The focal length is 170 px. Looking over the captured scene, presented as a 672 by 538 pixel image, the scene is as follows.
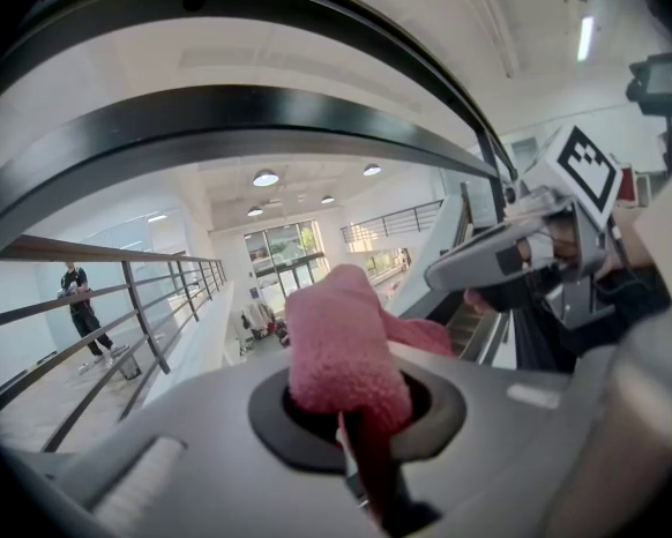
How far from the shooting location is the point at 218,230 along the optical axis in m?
5.638

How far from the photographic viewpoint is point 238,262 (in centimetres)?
633.6

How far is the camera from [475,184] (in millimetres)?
3562

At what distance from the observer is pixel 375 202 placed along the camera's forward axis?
626.5cm

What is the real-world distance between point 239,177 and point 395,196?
5.026 metres

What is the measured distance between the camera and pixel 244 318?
640.7cm

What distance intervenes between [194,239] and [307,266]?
4915 mm

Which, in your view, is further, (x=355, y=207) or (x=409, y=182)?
(x=355, y=207)

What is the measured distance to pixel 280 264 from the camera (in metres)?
7.333

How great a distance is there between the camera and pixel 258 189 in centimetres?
542.0

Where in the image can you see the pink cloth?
(338, 355)

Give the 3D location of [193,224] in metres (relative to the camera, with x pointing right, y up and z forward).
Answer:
(-3.519, 1.022, 3.549)

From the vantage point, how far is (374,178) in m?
5.778

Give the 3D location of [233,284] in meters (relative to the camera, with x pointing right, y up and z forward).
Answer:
(-3.729, -0.609, 5.915)

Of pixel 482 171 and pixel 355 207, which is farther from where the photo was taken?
pixel 355 207

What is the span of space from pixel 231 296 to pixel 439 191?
6.700 m

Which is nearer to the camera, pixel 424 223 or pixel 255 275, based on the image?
pixel 424 223

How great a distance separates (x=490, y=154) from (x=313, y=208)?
7.515 m
